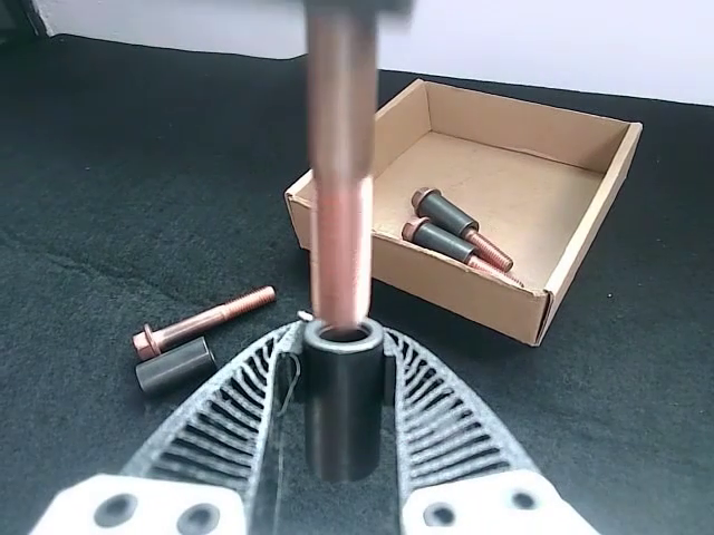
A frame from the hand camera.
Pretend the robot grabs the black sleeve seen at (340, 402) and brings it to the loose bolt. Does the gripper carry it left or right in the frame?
Left.

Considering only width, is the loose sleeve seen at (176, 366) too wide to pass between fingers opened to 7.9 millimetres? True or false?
True.

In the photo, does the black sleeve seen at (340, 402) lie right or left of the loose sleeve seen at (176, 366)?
Right.

